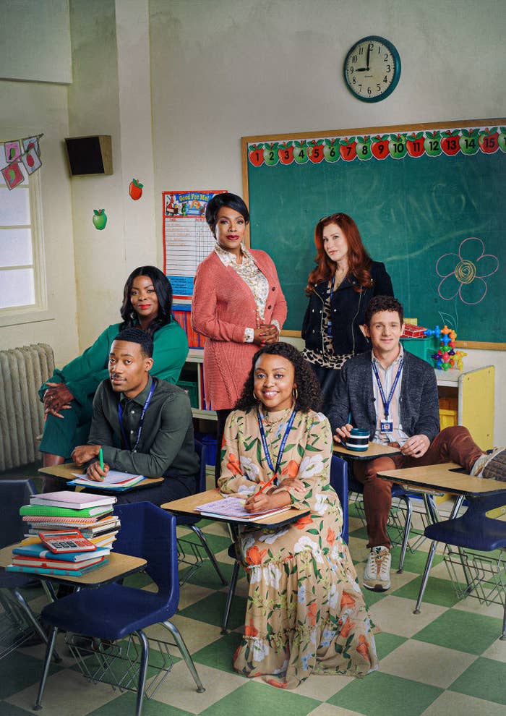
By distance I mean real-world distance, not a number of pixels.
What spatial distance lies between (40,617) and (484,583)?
2.02 m

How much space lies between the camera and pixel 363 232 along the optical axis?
5301mm

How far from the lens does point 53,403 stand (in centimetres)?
406

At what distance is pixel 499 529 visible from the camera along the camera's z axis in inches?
136

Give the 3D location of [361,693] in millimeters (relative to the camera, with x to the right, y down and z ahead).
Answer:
(371, 1150, 2938)

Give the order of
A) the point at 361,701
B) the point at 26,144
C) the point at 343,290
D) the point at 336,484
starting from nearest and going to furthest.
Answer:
the point at 361,701 < the point at 336,484 < the point at 343,290 < the point at 26,144

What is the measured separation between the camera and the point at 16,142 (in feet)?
16.7

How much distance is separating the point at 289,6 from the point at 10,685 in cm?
426

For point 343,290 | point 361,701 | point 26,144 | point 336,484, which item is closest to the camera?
point 361,701

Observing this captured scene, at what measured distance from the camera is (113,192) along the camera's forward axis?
20.7 feet

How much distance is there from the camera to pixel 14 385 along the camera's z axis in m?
5.85

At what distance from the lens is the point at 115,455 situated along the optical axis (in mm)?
3488

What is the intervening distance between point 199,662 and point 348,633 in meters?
0.57

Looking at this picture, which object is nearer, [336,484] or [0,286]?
[336,484]

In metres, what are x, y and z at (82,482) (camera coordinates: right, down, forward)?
(-0.65, 0.48, 3.28)

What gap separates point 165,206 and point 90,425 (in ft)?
8.71

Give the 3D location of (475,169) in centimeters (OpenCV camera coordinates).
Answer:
(126, -107, 484)

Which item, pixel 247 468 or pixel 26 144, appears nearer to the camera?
pixel 247 468

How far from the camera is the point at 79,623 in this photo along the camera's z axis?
2695 mm

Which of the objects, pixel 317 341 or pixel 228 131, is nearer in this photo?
pixel 317 341

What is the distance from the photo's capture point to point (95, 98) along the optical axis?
6168mm

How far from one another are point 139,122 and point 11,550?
4.07m

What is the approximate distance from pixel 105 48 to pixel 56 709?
4.32 metres
